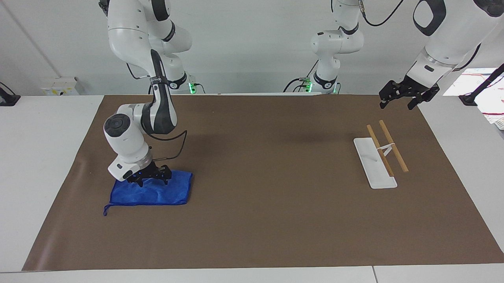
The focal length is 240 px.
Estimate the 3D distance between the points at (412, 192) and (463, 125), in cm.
52.6
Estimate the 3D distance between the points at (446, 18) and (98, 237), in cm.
116.3
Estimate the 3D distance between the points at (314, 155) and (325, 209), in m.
0.24
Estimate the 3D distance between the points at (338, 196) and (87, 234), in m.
0.91
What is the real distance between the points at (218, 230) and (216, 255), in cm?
8.0
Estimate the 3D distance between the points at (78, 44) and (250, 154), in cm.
148.4
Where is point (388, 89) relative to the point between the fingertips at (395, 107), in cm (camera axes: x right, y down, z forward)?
-6.5, -3.9, -7.8
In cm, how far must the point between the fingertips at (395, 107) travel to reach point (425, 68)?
20.6
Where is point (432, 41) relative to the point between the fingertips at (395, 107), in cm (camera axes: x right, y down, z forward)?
-3.1, -12.5, -20.0
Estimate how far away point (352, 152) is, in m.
1.05
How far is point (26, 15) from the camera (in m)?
1.47
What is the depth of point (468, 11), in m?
0.48
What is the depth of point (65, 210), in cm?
87.8
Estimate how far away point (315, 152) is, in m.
1.05
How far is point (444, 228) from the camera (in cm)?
87.5
